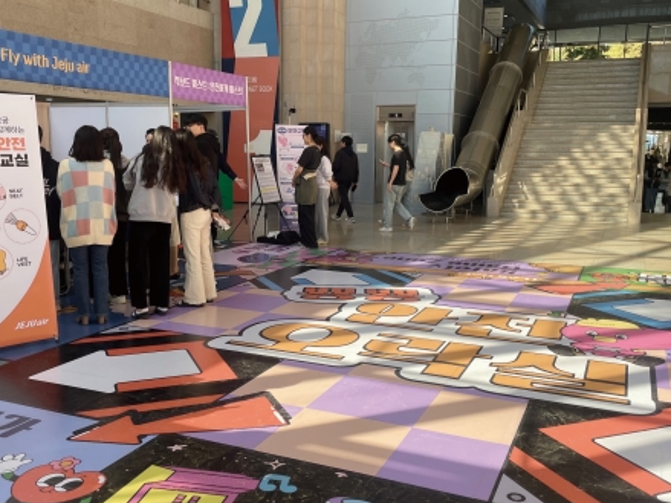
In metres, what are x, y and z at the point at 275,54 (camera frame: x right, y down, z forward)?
(-1.38, -4.54, 15.54)

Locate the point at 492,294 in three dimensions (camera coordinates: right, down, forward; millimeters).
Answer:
(1557, 427, 6721)

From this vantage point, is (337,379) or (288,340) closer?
(337,379)

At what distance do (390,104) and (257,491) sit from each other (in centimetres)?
1383

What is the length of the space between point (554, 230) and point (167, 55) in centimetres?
878

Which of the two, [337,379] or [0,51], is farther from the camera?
[0,51]

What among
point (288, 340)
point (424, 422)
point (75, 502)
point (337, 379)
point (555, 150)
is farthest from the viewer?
point (555, 150)

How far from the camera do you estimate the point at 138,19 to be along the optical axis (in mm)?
13383

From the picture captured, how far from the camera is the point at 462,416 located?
12.0 feet

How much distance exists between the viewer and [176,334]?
5.18 metres

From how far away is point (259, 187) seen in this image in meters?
10.2

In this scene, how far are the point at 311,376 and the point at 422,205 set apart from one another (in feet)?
31.3

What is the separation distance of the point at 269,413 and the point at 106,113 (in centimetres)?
467

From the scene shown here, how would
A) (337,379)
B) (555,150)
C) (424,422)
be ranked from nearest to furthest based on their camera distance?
1. (424,422)
2. (337,379)
3. (555,150)

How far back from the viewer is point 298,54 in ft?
50.5

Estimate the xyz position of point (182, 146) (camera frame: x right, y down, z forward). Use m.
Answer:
(-1.30, -0.90, 5.69)

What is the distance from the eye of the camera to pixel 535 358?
4.69 meters

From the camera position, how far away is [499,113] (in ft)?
51.3

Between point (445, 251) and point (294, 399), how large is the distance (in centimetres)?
580

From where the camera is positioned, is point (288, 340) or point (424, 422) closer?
point (424, 422)

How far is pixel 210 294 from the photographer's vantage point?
6273 mm

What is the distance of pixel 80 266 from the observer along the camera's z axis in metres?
5.28

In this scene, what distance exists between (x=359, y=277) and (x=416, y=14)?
9893 mm
